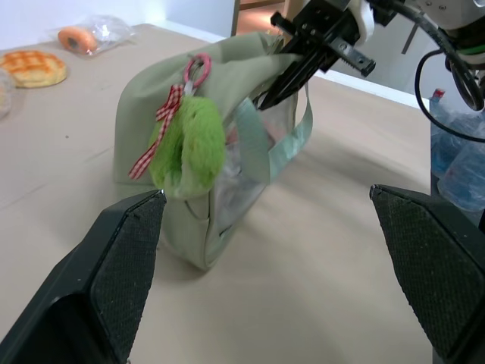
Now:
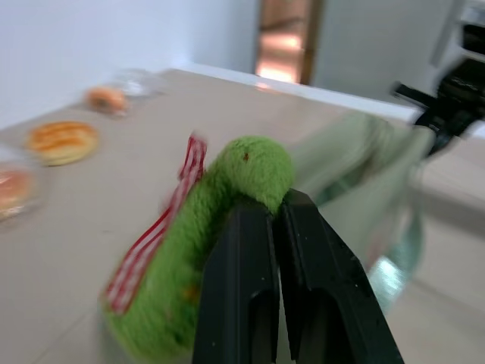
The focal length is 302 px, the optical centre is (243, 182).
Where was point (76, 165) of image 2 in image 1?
[45, 90]
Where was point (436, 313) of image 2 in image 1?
[326, 209]
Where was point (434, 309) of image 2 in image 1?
[325, 207]
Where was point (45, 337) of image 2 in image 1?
[10, 199]
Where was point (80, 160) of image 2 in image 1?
[49, 86]
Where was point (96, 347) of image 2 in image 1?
[51, 208]
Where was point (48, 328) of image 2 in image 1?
[12, 194]
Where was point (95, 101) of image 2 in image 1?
[65, 40]
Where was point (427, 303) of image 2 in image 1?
[321, 203]
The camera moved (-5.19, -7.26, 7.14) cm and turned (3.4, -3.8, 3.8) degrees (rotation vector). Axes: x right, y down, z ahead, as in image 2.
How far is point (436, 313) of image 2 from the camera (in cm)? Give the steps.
In image 1: (326, 209)
Lens distortion: small
Without the rotation = (326, 209) rotated by (-3.4, 3.8, -3.8) degrees = (351, 222)
Disparity in y = 222 - 313 = -91 px
Pixels from centre = 222 - 182 = 40 px
Depth = (focal length * move down - pixels from centre * move ahead) / disparity = (302 * (-7.26) - 40 * 7.14) / (-91) = (-2192.52 - 285.6) / (-91) = -2478.12 / (-91) = 27.2 cm
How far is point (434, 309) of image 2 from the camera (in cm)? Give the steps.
In image 1: (325, 207)
Lens distortion: small
Without the rotation = (325, 207) rotated by (-3.4, 3.8, -3.8) degrees = (350, 220)
Disparity in y = 220 - 309 = -89 px
Pixels from centre = 220 - 182 = 38 px
Depth = (focal length * move down - pixels from centre * move ahead) / disparity = (302 * (-7.26) - 38 * 7.14) / (-89) = (-2192.52 - 271.32) / (-89) = -2463.84 / (-89) = 27.7 cm
